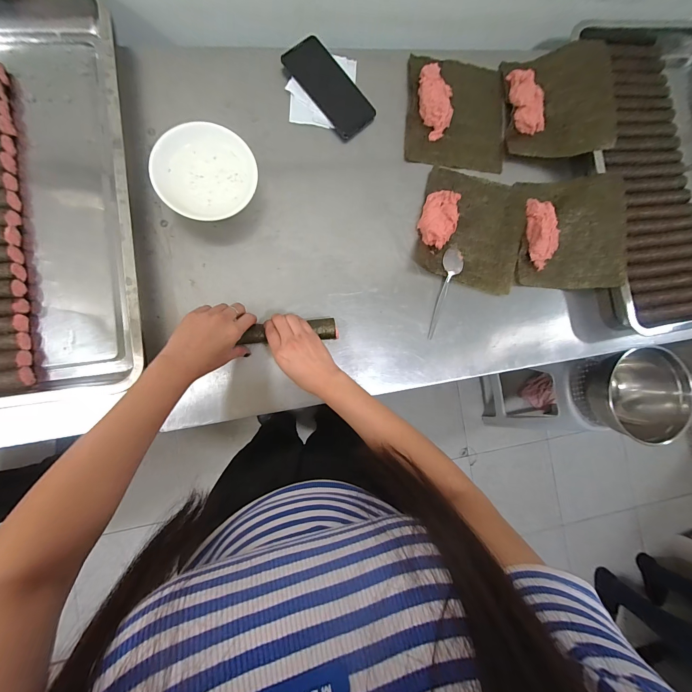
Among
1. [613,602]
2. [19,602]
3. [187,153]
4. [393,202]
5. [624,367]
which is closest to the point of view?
[19,602]

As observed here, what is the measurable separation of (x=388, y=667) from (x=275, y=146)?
2.031 feet

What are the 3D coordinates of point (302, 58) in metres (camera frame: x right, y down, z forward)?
(-0.073, -0.479, 0.516)

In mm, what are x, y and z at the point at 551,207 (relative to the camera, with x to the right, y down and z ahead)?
(366, -246, 553)

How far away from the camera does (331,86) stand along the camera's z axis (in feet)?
1.733

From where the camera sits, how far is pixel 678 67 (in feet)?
2.259

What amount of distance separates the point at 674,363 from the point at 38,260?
144.7 centimetres

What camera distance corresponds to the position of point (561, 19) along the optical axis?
0.623 m

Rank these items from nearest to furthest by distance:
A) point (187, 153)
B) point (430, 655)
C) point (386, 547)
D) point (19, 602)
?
1. point (430, 655)
2. point (386, 547)
3. point (19, 602)
4. point (187, 153)

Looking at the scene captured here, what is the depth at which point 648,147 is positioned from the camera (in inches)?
24.82

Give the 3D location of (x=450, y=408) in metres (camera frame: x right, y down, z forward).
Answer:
(0.454, 0.272, 1.351)

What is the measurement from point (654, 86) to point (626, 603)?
5.795 feet

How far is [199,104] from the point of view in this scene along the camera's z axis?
49.5 cm

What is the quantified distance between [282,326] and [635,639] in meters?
1.880

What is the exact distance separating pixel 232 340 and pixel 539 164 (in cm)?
64.1

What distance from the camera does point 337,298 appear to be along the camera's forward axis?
1.673ft

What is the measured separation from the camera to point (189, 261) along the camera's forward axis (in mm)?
481

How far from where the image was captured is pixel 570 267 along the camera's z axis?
569mm

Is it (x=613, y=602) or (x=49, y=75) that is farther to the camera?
(x=613, y=602)

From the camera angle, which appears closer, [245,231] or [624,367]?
[245,231]

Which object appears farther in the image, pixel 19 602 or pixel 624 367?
pixel 624 367

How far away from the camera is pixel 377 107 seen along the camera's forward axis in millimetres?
546

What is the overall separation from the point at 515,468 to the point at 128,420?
1443 millimetres
